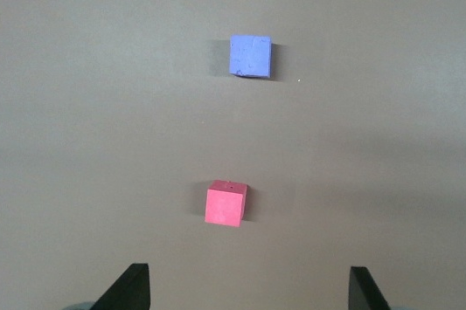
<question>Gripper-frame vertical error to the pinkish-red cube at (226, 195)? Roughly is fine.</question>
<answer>4 centimetres down</answer>
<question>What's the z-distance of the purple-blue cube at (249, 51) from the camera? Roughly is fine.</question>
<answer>About 52 centimetres</answer>
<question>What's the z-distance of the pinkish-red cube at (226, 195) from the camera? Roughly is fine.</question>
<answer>About 56 centimetres</answer>
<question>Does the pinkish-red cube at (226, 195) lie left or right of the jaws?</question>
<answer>Left</answer>
